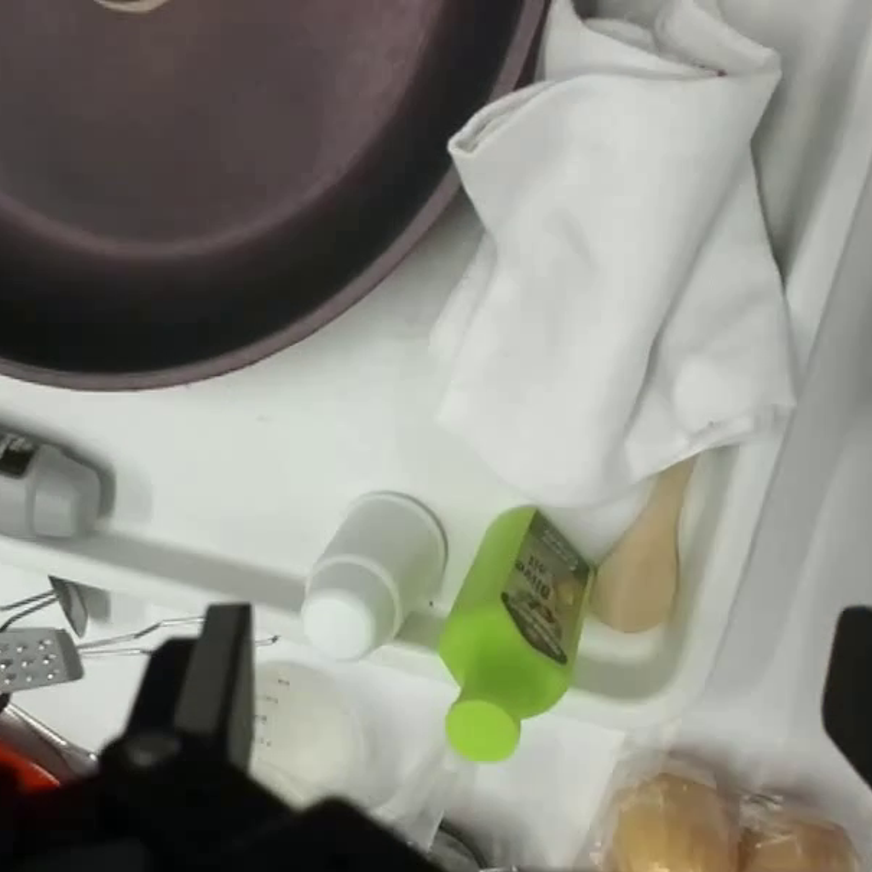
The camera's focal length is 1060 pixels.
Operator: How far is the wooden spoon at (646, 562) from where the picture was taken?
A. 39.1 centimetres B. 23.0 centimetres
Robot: A
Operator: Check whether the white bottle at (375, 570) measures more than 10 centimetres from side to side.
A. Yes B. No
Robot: B
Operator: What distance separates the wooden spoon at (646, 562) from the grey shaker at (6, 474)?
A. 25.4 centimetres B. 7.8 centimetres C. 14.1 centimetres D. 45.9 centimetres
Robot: A
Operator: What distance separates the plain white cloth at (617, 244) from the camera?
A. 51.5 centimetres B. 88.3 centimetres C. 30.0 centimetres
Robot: C
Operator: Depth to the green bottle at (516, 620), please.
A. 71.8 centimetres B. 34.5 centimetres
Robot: B
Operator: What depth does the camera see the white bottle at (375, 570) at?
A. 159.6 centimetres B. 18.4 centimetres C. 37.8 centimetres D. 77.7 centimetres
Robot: C
